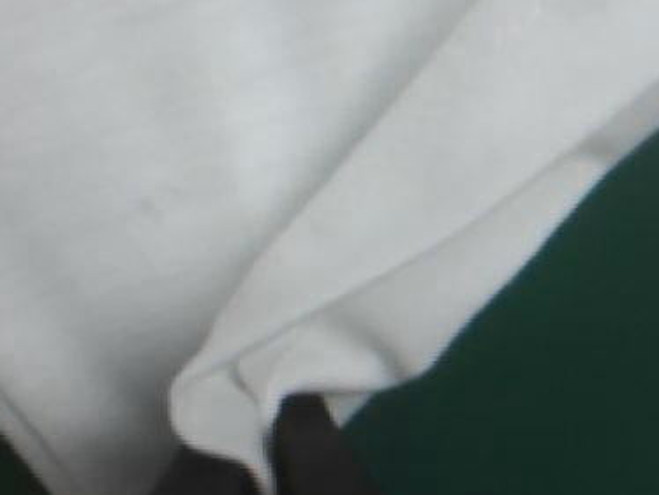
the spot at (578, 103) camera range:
120 mm
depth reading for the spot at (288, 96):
108 mm
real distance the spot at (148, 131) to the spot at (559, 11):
56 mm
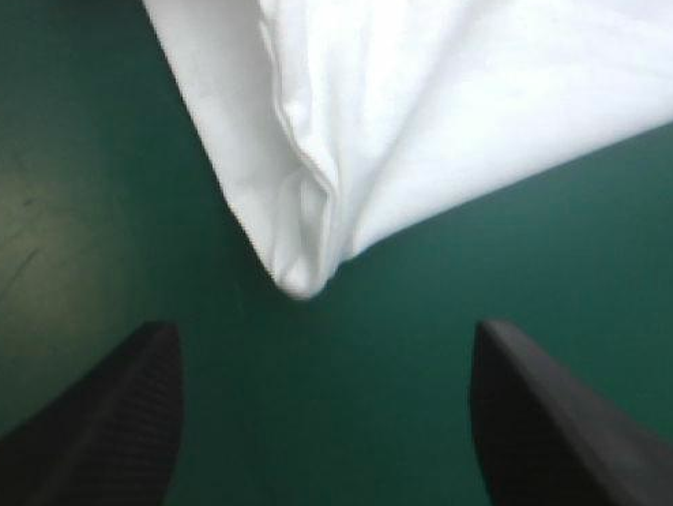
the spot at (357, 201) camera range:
172 mm
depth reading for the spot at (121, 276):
193 mm
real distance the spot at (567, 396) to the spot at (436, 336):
113 mm
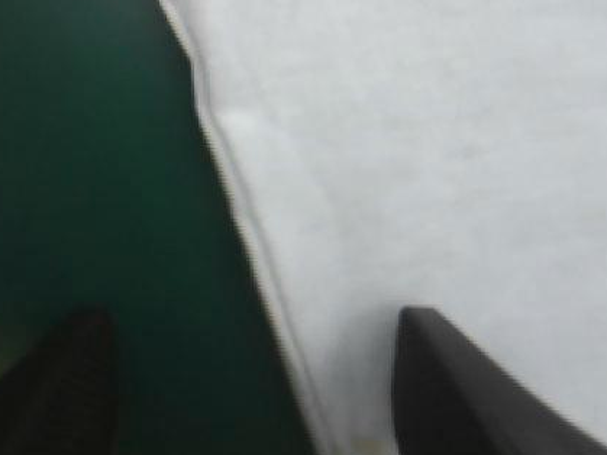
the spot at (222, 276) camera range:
125 mm
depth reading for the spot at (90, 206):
120 mm
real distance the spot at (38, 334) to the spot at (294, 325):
44 mm
